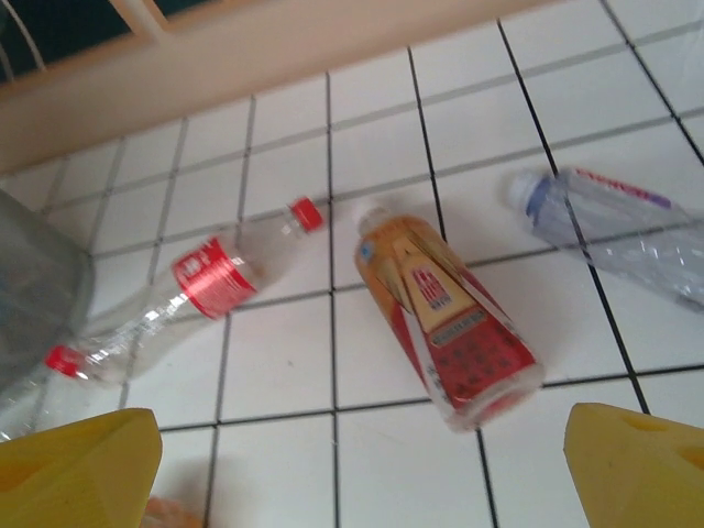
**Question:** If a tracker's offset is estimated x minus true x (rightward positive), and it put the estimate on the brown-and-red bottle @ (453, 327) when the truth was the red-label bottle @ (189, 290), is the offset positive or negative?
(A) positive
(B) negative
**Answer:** (A) positive

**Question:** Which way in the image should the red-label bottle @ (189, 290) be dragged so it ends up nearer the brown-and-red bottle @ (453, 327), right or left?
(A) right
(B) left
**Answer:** (A) right

